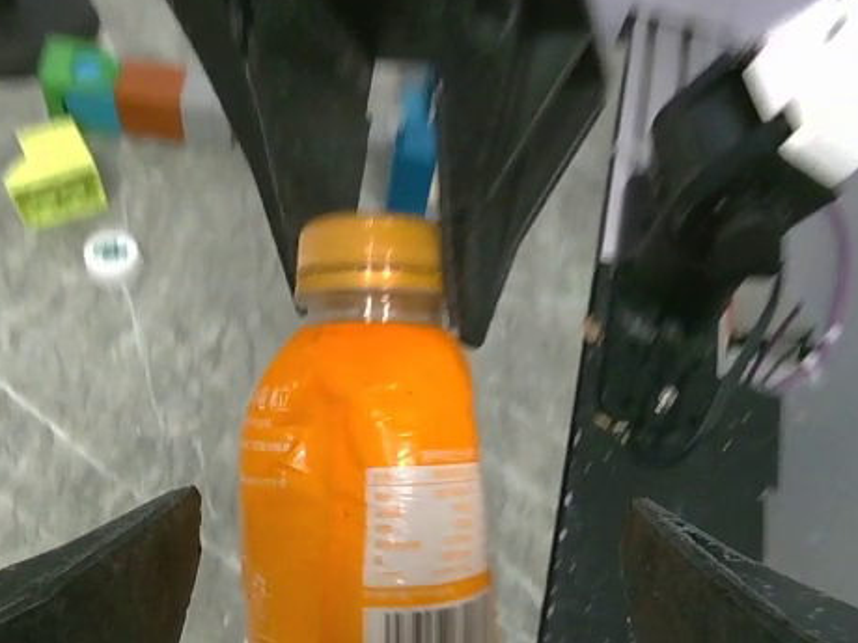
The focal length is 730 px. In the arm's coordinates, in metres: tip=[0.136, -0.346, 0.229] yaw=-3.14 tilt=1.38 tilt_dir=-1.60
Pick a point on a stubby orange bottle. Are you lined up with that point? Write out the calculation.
Stubby orange bottle: pixel (360, 487)
Going straight down, the gripper lands at: (405, 527)
Offset right in the image ≈ -0.010 m
Offset up in the image ≈ 0.008 m
Image right, in the arm's axes = (cos(yaw), sin(yaw)) = (cos(-3.14), sin(-3.14)) = (-1.000, -0.002)
Image up, in the arm's axes = (-sin(yaw), cos(yaw)) = (0.002, -1.000)
Move = offset right · image right + offset up · image up = -0.010 · (-1.000, -0.002) + 0.008 · (0.002, -1.000) = (0.010, -0.008) m
Goal = tip + move = (0.136, -0.346) + (0.010, -0.008) = (0.146, -0.354) m
Distance to move = √(0.010² + (-0.008)²) = 0.013 m
Lined up (within 0.02 m)? 0.013 < 0.02, so yes
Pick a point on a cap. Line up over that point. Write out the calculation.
Cap: pixel (349, 252)
Going straight down, the gripper lands at: (405, 527)
Offset right in the image ≈ -0.017 m
Offset up in the image ≈ 0.057 m
Image right, in the arm's axes = (cos(yaw), sin(yaw)) = (cos(-3.14), sin(-3.14)) = (-1.000, -0.002)
Image up, in the arm's axes = (-sin(yaw), cos(yaw)) = (0.002, -1.000)
Move = offset right · image right + offset up · image up = -0.017 · (-1.000, -0.002) + 0.057 · (0.002, -1.000) = (0.017, -0.057) m
Goal = tip + move = (0.136, -0.346) + (0.017, -0.057) = (0.153, -0.403) m
Distance to move = √(0.017² + (-0.057)²) = 0.059 m
Already lined up (within 0.02 m)? 0.059 ≥ 0.02, so no
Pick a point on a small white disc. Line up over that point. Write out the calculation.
Small white disc: pixel (112, 252)
Going straight down, the gripper lands at: (405, 527)
Offset right in the image ≈ -0.151 m
Offset up in the image ≈ 0.219 m
Image right, in the arm's axes = (cos(yaw), sin(yaw)) = (cos(-3.14), sin(-3.14)) = (-1.000, -0.002)
Image up, in the arm's axes = (-sin(yaw), cos(yaw)) = (0.002, -1.000)
Move = offset right · image right + offset up · image up = -0.151 · (-1.000, -0.002) + 0.219 · (0.002, -1.000) = (0.151, -0.219) m
Goal = tip + move = (0.136, -0.346) + (0.151, -0.219) = (0.287, -0.565) m
Distance to move = √(0.151² + (-0.219)²) = 0.266 m
Already lined up (within 0.02 m)? 0.266 ≥ 0.02, so no
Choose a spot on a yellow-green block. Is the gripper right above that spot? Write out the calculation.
Yellow-green block: pixel (55, 187)
Going straight down, the gripper lands at: (405, 527)
Offset right in the image ≈ -0.188 m
Offset up in the image ≈ 0.253 m
Image right, in the arm's axes = (cos(yaw), sin(yaw)) = (cos(-3.14), sin(-3.14)) = (-1.000, -0.002)
Image up, in the arm's axes = (-sin(yaw), cos(yaw)) = (0.002, -1.000)
Move = offset right · image right + offset up · image up = -0.188 · (-1.000, -0.002) + 0.253 · (0.002, -1.000) = (0.189, -0.253) m
Goal = tip + move = (0.136, -0.346) + (0.189, -0.253) = (0.325, -0.599) m
Distance to move = √(0.189² + (-0.253)²) = 0.316 m
Lined up (within 0.02 m)? 0.316 ≥ 0.02, so no
